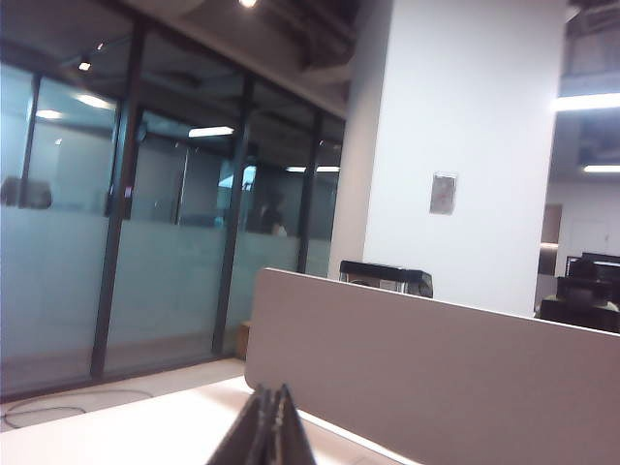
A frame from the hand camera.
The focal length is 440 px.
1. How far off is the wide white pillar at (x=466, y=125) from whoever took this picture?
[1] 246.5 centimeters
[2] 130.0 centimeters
1
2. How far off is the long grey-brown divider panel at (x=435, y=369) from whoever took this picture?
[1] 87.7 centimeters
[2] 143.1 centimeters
1
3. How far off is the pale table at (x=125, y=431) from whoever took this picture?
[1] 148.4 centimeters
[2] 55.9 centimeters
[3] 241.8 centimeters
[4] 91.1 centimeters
4
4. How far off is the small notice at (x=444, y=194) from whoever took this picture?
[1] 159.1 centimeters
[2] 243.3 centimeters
2
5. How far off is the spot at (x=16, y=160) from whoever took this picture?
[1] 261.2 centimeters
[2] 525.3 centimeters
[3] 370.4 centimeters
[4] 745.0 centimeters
1
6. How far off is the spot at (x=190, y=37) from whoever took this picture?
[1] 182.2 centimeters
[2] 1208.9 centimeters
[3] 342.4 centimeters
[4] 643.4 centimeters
3
